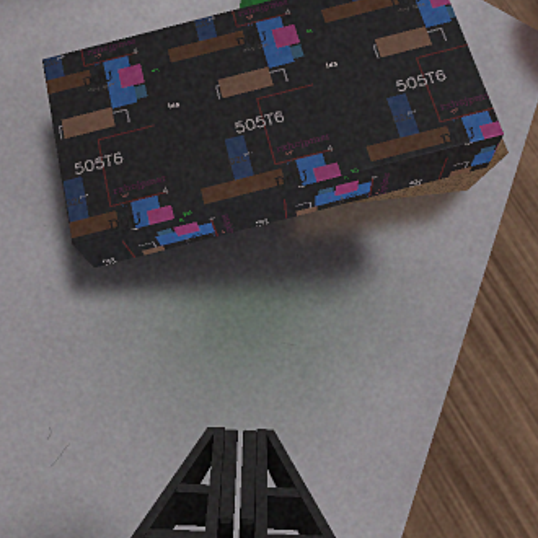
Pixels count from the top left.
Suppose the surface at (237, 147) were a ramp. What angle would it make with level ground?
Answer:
About 20°.
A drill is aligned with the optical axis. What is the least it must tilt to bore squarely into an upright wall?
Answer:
About 63°.
